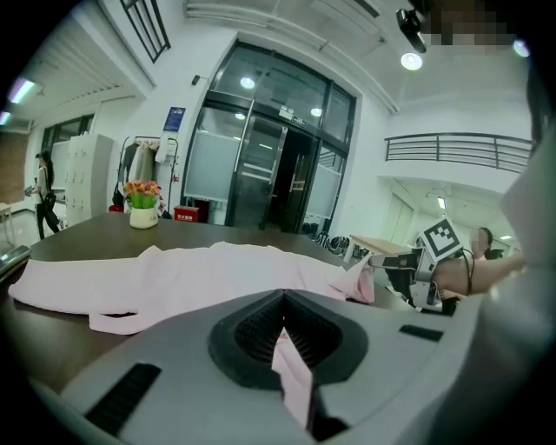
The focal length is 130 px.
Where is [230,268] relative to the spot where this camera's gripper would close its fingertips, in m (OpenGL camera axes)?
(-0.138, -0.063, -0.212)

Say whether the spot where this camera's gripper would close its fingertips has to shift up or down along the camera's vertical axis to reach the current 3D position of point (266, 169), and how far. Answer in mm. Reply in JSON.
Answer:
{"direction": "up", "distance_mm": 1163}

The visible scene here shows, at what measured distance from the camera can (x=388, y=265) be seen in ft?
0.715

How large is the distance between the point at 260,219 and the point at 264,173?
955 millimetres

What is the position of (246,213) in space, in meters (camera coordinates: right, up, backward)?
(-0.695, 0.225, -2.628)

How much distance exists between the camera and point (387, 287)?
4.768 ft

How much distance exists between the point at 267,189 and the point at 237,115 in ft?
5.364

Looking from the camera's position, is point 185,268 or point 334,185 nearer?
point 185,268

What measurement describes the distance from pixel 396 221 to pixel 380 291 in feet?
20.350

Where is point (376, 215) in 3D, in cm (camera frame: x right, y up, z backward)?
(304.6, 26.8, -362.9)

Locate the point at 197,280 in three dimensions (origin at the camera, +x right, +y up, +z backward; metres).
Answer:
(-0.178, -0.121, -0.244)

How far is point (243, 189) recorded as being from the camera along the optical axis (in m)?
2.477

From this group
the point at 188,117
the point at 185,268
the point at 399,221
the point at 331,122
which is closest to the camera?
the point at 185,268

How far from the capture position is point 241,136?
219.9 centimetres

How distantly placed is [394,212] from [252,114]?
5810 mm

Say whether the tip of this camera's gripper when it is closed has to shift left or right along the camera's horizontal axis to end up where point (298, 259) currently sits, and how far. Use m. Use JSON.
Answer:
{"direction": "right", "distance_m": 0.058}

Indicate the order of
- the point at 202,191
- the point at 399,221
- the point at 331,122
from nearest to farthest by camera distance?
the point at 202,191, the point at 331,122, the point at 399,221

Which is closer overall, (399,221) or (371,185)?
(371,185)

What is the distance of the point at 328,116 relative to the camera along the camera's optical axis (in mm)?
2672

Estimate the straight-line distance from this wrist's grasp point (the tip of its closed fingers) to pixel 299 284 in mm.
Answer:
236

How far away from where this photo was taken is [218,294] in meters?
0.226

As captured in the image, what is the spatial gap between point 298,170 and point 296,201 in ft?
2.592

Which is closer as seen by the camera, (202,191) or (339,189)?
(202,191)

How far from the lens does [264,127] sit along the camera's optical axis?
7.387 ft

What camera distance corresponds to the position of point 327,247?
299.2 cm

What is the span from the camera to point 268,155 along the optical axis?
2.443 meters

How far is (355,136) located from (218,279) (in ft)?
13.235
